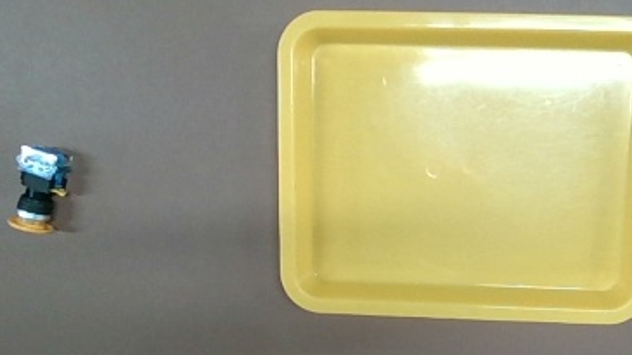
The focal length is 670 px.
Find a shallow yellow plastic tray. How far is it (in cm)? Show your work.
Position in the image: (473, 158)
Edge pixels: (468, 318), (476, 15)
Apparent size = √((476 − 468)² + (318 − 15)²) = 303 px
Real size ≈ 26.1 cm
Depth = focal length × real size ÷ apparent size = 670 × 26.1 ÷ 303 = 57.7 cm
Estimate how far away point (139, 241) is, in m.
0.638
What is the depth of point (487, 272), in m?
0.623
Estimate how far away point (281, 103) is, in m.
0.580
